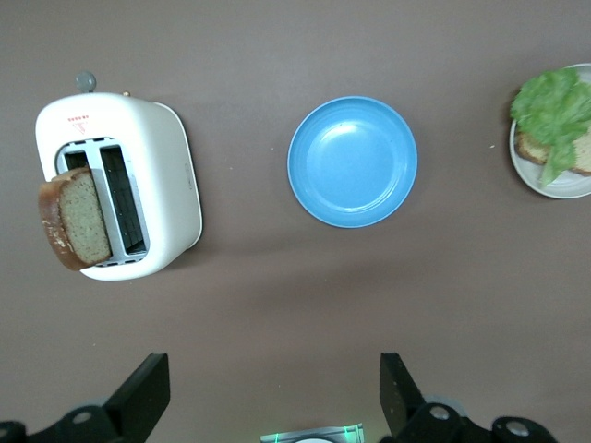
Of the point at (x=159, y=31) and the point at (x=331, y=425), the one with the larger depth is the point at (x=331, y=425).
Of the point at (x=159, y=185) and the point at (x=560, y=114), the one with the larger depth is the point at (x=560, y=114).
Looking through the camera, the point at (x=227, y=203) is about 58.3cm away.
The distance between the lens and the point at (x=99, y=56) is 53.5cm.
